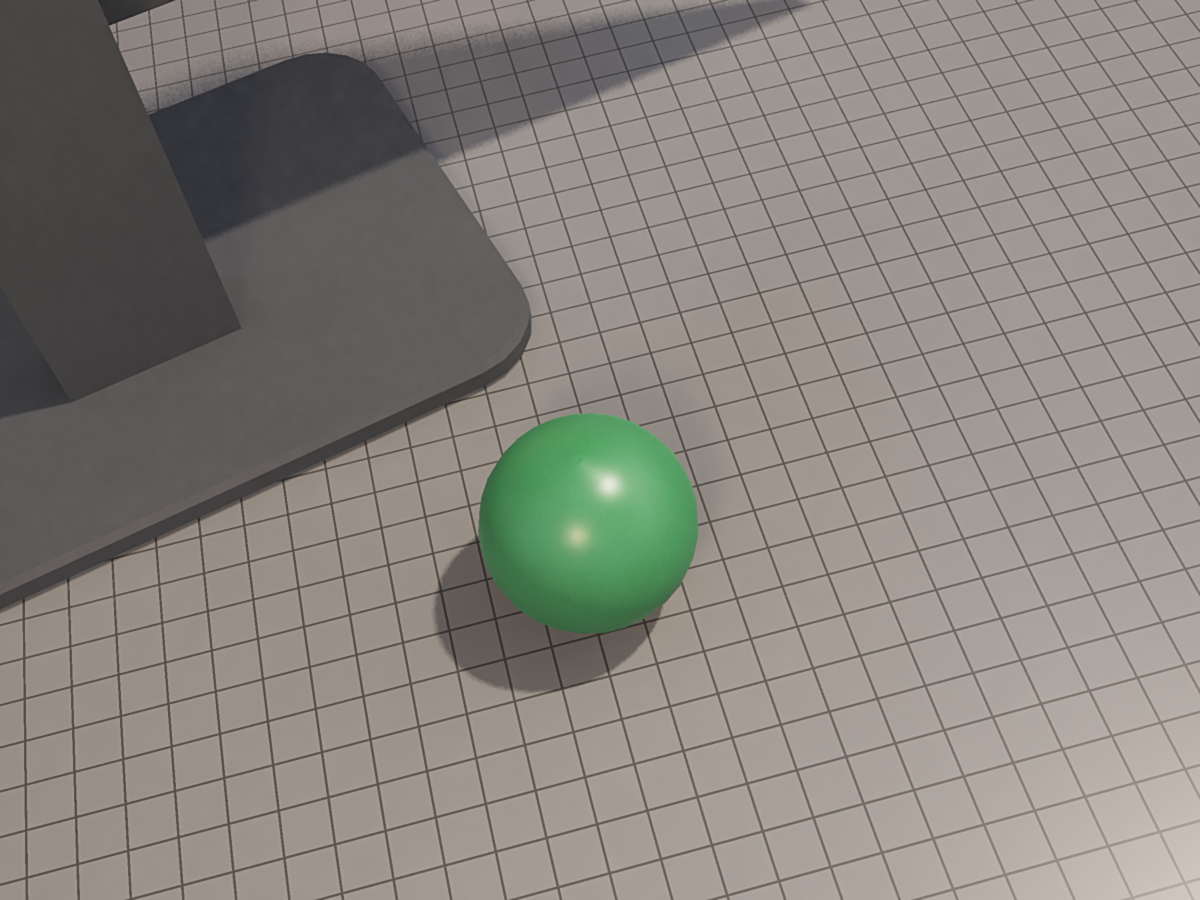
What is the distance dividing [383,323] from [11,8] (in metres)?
0.143

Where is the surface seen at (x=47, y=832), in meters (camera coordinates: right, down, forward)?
(-0.140, 0.097, 0.378)

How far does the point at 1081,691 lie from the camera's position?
37.5cm

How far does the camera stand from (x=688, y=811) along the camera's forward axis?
366mm

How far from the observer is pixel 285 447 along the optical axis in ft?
1.415

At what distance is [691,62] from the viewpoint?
52.9 cm

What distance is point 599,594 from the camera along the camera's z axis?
36.1 centimetres

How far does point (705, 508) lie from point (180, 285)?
16.7 centimetres

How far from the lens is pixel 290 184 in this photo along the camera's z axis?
0.497 meters

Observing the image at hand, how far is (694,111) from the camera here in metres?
0.514

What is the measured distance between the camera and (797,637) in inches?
15.40

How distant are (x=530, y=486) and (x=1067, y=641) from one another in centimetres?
14.5

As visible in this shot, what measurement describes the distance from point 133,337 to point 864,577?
8.83 inches

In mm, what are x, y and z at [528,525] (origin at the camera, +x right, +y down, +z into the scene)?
(-17, 18, 360)

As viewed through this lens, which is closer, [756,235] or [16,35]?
[16,35]

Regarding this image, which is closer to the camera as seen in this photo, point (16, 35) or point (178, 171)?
point (16, 35)

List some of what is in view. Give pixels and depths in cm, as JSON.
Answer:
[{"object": "ball", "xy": [588, 523], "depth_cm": 35.6}]

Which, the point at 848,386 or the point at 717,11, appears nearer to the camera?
the point at 848,386
